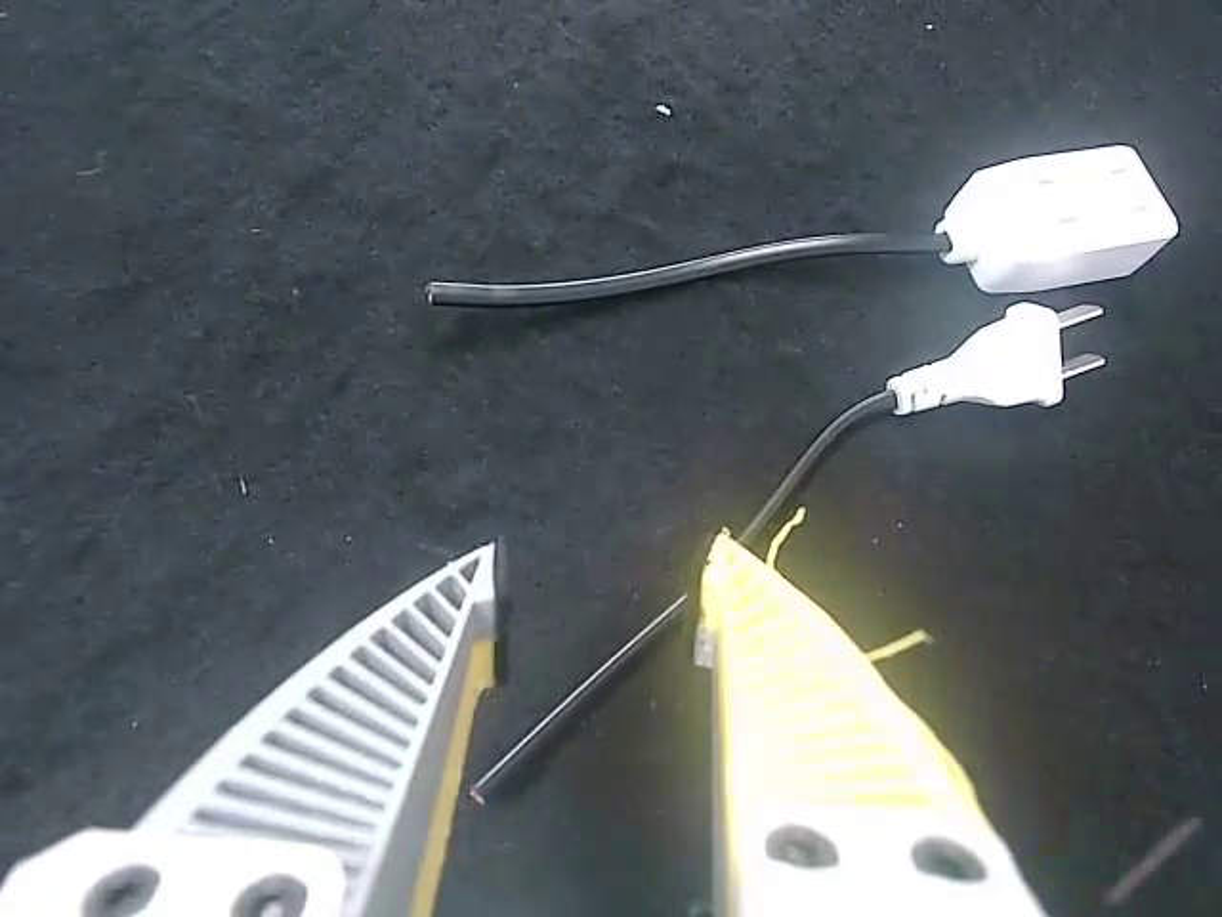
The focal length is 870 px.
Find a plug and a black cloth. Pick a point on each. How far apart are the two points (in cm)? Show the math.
Plug: at (1007, 363), depth ≈ 19.5 cm
Black cloth: at (252, 440), depth ≈ 17.3 cm
Difference in the image plane ≈ 16.1 cm
Depth difference = 19.5 - 17.3 = 2.2 cm
Straight-line distance = sqrt(difference in the image plane^2 + depth difference^2) = sqrt(16.1^2 + 2.2^2) = 16.2 cm
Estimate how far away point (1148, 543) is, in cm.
19.6
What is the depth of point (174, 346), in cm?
17.9
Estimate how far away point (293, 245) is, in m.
0.19
